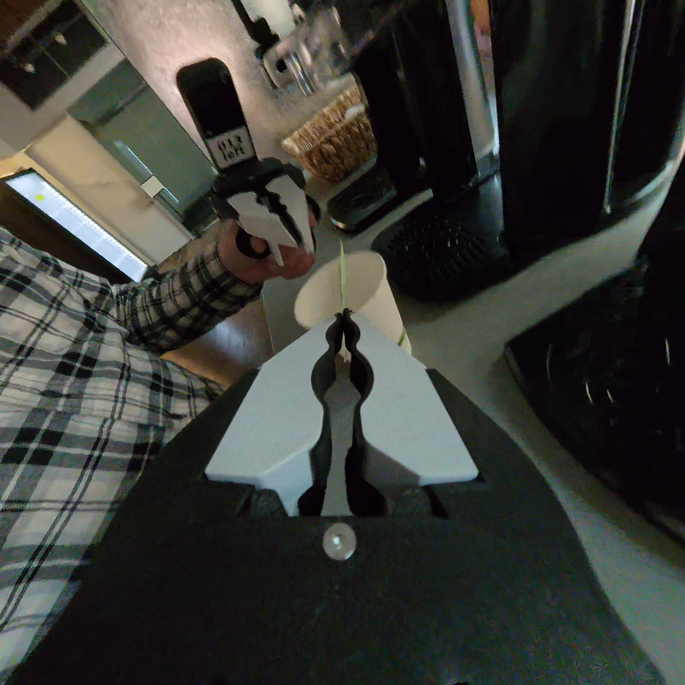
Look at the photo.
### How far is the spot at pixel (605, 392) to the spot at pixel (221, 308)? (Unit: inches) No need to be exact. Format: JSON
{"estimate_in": 16}

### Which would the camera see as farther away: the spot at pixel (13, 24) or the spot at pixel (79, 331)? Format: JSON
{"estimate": "spot at pixel (13, 24)"}

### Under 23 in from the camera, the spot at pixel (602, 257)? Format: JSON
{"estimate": true}

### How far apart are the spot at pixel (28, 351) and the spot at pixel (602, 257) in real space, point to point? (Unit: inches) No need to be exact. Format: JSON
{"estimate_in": 20}

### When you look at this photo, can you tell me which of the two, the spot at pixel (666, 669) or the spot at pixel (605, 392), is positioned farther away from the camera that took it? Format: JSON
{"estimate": "spot at pixel (605, 392)"}

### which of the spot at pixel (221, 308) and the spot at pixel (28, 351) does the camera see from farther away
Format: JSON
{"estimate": "spot at pixel (221, 308)"}

